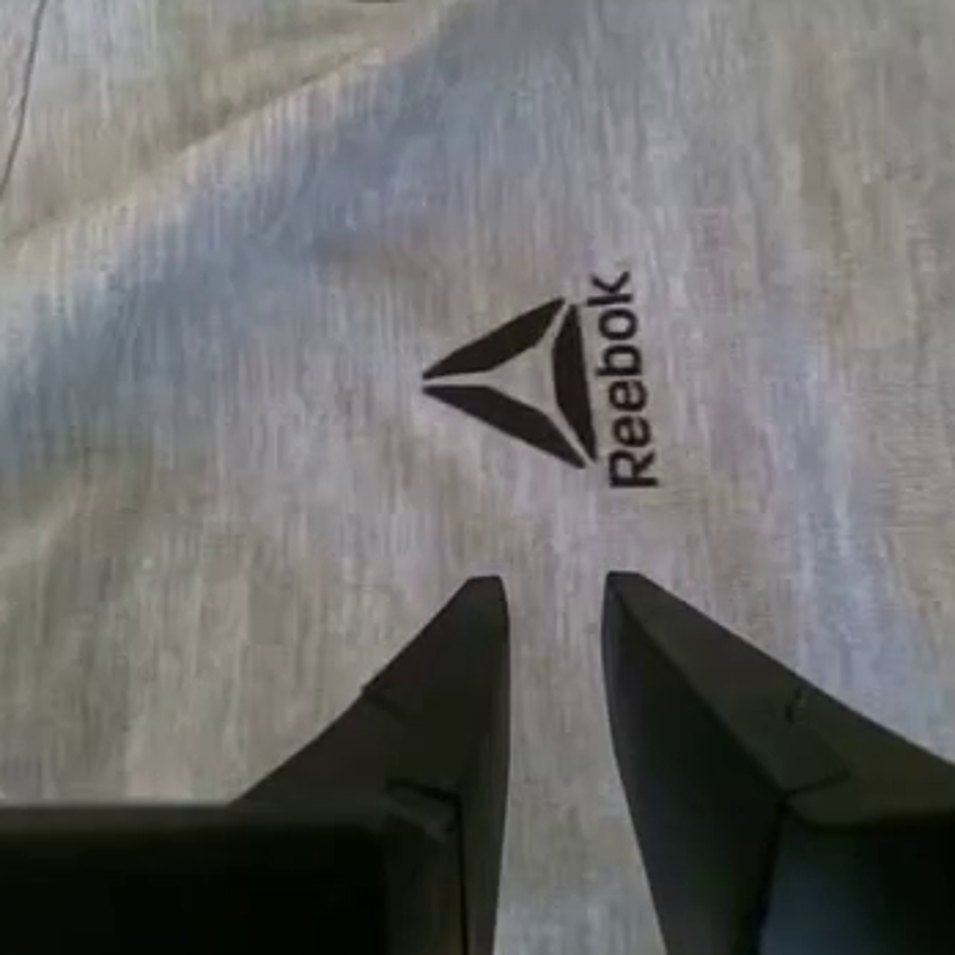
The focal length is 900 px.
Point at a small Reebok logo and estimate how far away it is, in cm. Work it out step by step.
Position in the image: (511, 415)
Edge pixels: (447, 403), (641, 379)
Apparent span = sqrt((641 - 447)**2 + (403 - 379)**2) = 195 px
Physical span ~ 3.1 cm
Distance from the camera = focal length * physical span / apparent span = 900 * 3.1 / 195 = 14.3 cm
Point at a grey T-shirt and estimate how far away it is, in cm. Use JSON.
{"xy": [72, 495], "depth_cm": 14.4}
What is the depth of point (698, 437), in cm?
13.9
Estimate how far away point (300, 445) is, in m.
0.146
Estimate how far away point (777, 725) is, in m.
0.069
